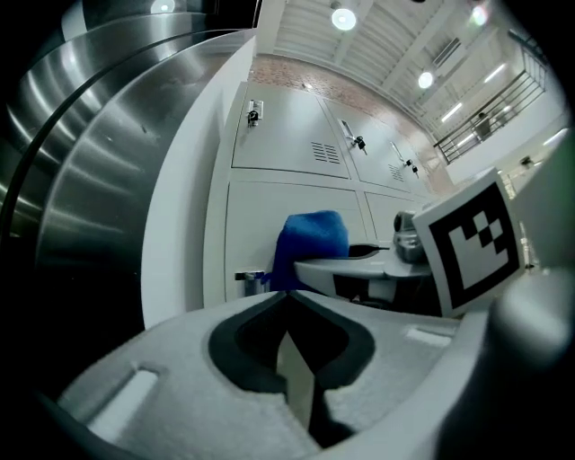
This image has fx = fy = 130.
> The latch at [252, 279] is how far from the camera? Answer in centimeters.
17.9
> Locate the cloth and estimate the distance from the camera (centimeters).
[310, 247], 14.1 centimetres
